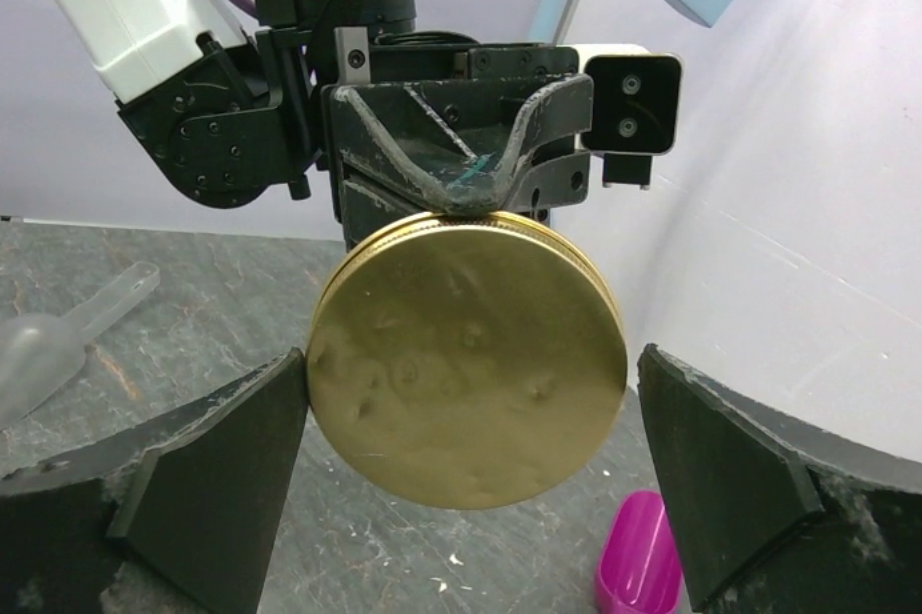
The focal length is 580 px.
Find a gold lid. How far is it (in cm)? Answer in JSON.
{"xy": [470, 388], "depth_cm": 14.0}
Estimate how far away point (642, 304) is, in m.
0.752
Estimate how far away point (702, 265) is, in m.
0.687
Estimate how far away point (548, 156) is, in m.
0.214
